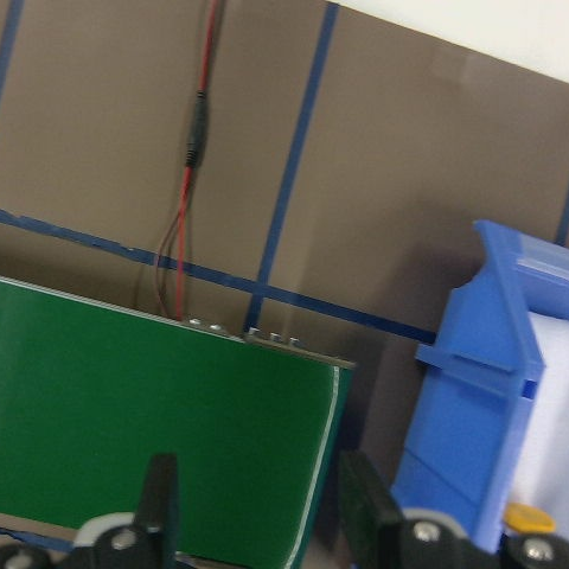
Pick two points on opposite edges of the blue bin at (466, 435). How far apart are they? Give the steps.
Actual size ≈ 21.3 cm
Opposite edges: (430, 509), (548, 243)
Size in pixels = √((548 − 430)² + (509 − 243)²) = 291 px
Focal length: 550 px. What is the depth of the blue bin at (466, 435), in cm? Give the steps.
Distance = focal length × actual size ÷ size in pixels = 550 × 21.3 ÷ 291 = 40.3 cm
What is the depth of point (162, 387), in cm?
37.1
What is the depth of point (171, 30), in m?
0.431
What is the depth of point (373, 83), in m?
0.446
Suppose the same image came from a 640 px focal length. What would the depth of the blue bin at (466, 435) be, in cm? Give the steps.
Distance = focal length × actual size ÷ size in pixels = 640 × 21.3 ÷ 291 = 46.8 cm
